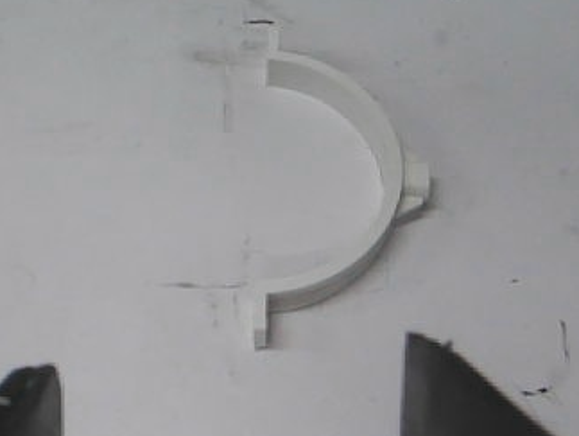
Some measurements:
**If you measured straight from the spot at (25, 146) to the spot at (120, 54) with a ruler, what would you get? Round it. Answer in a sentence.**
Measured in 3D, the distance from the spot at (25, 146) to the spot at (120, 54) is 7 centimeters.

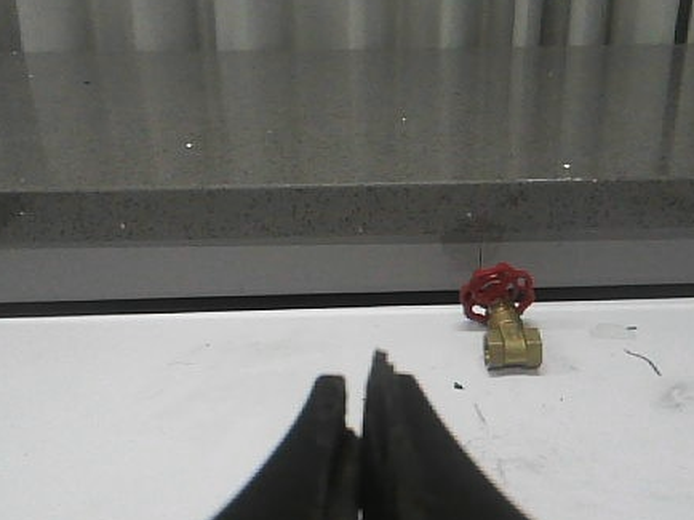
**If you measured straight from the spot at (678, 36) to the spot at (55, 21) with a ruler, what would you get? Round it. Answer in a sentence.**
Measured in 3D, the distance from the spot at (678, 36) to the spot at (55, 21) is 85 centimeters.

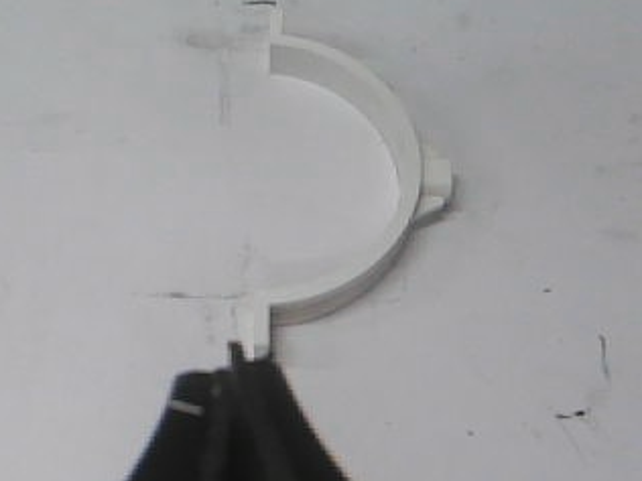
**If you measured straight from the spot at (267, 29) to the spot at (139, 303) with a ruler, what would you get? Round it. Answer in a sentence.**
Measured in 3D, the distance from the spot at (267, 29) to the spot at (139, 303) is 14 centimeters.

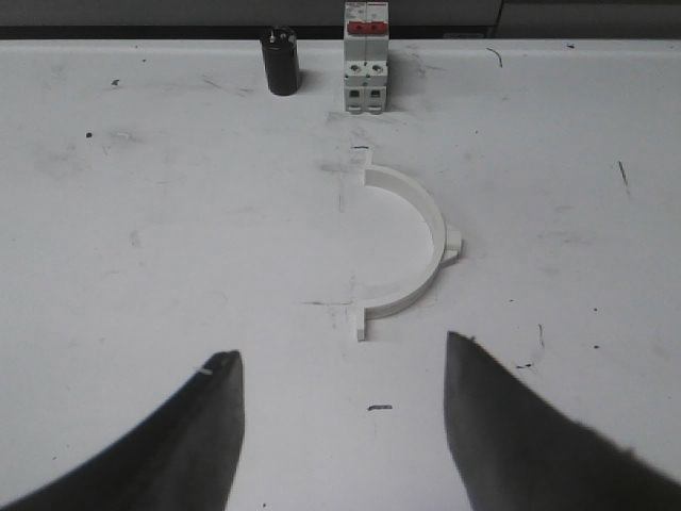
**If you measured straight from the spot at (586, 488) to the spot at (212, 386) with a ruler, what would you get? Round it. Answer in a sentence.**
Measured in 3D, the distance from the spot at (586, 488) to the spot at (212, 386) is 6 centimeters.

